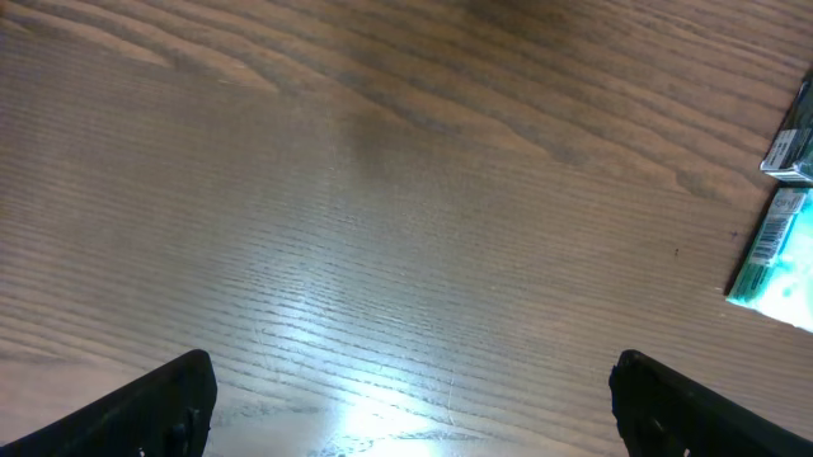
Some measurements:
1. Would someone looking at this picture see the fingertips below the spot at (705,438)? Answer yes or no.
no
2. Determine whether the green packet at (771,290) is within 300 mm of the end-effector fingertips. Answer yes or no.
yes
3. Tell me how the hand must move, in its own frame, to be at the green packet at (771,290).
right: 208 mm, down: 62 mm, forward: 125 mm
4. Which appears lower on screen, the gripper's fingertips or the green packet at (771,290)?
the gripper's fingertips
